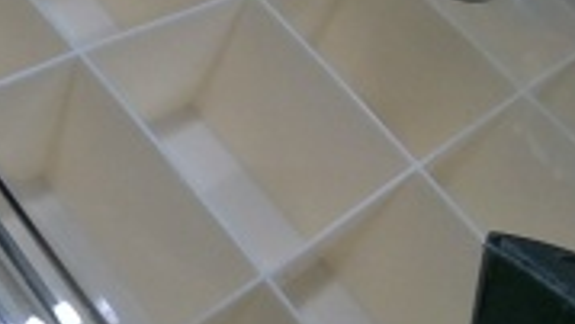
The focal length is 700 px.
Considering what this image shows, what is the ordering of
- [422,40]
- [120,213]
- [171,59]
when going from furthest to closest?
[422,40], [171,59], [120,213]

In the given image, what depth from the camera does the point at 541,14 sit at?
25.6 centimetres

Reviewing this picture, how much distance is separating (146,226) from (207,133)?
0.06m

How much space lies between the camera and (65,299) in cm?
7.7

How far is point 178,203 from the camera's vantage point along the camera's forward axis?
0.484 ft

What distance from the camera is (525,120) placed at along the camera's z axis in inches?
8.69

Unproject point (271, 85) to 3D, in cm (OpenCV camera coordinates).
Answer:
(-0.5, -2.1, 19.6)

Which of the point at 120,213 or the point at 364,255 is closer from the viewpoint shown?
the point at 120,213

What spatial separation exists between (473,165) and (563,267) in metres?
0.14

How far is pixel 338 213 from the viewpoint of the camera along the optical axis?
0.20 meters

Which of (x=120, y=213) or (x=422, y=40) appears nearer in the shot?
(x=120, y=213)

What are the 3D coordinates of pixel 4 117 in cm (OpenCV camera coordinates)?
(-6.1, -1.0, 14.5)

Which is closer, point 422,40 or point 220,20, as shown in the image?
point 220,20

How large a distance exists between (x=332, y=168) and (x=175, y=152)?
48 millimetres

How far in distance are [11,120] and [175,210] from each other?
1.64 inches

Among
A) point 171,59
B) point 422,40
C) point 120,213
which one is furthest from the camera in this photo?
point 422,40

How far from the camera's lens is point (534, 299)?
8.9 cm

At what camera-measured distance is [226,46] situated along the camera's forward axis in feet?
0.66

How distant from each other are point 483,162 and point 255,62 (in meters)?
0.08

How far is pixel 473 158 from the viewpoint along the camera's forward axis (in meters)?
0.23

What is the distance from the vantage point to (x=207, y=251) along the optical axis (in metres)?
0.15

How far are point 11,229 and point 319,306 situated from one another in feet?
0.44

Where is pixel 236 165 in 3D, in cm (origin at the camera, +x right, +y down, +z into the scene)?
(-1.6, 0.1, 21.5)
